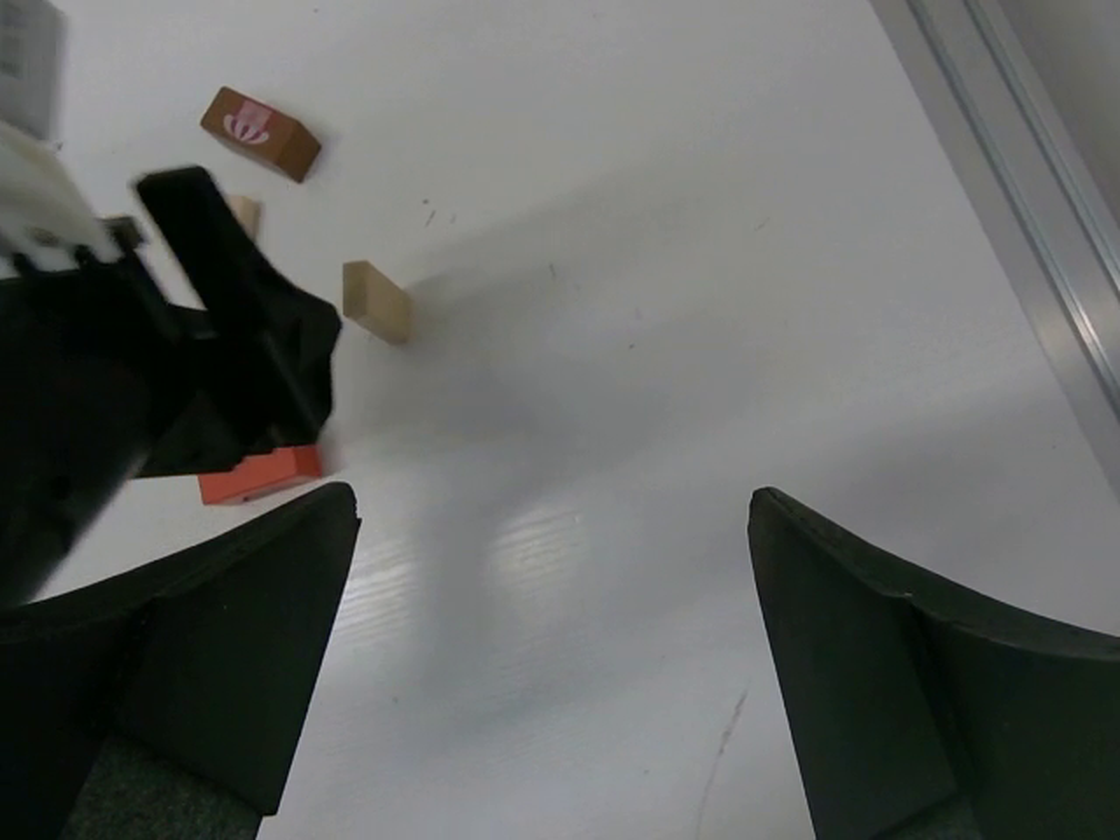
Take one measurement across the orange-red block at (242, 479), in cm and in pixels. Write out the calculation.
Real size ≈ 6.5 cm
Opposite edges: (201, 493), (318, 456)
Size in the image = √((318 − 201)² + (493 − 456)²) = 123 px
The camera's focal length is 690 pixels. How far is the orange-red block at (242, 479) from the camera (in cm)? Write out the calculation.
Depth = focal length × real size ÷ size in the image = 690 × 6.5 ÷ 123 = 36.5 cm
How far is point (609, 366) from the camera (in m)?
0.393
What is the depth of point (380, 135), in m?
0.432
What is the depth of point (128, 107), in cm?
45.8
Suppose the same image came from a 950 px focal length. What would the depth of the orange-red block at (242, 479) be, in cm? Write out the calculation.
Depth = focal length × real size ÷ size in the image = 950 × 6.5 ÷ 123 = 50.2 cm
